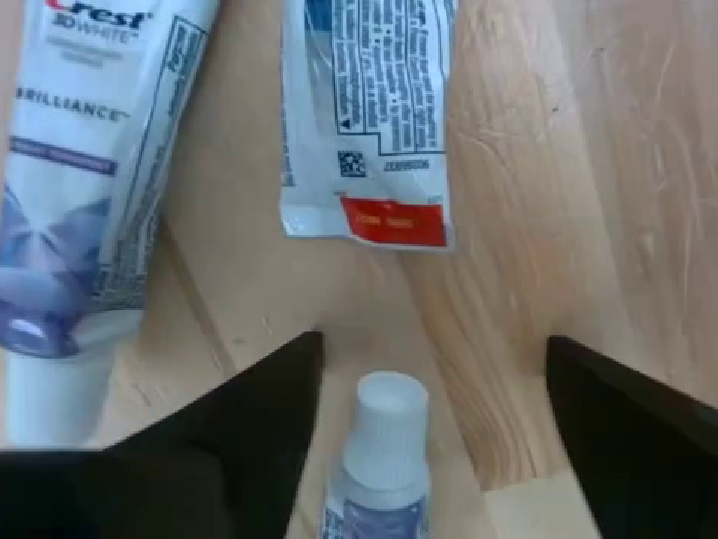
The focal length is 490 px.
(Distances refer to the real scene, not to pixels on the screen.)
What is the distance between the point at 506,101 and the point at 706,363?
75 mm

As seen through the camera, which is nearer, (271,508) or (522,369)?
(271,508)

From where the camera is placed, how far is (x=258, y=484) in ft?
0.23

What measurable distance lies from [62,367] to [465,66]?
9.4cm

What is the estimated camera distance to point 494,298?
4.14 inches

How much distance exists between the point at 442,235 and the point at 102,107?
0.202 ft

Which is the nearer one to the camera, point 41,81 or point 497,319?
point 41,81

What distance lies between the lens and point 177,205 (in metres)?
0.10

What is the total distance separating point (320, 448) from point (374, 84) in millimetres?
84

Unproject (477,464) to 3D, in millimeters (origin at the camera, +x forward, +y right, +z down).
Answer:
(116, 29, 48)

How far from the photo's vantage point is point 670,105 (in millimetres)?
93

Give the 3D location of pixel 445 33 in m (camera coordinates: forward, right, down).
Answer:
(0.084, 0.015, -0.041)

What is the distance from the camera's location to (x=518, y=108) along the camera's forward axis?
9.5 cm

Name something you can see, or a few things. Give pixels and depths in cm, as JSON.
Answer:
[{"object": "Crest tube", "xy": [97, 178], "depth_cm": 8.3}, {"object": "red-marked tube", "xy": [364, 122], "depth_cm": 8.1}]

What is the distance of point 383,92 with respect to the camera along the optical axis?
0.08 meters

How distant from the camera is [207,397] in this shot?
0.07 metres

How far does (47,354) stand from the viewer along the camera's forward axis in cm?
8.7

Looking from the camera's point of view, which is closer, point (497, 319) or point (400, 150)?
point (400, 150)
